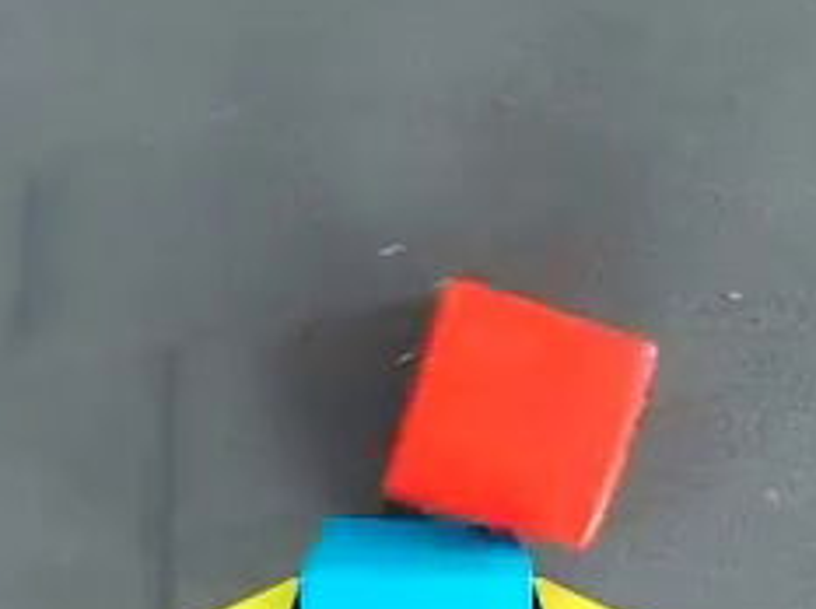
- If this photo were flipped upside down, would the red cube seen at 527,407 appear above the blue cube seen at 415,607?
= no
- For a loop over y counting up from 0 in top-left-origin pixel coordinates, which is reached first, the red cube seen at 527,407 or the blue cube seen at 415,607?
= the red cube
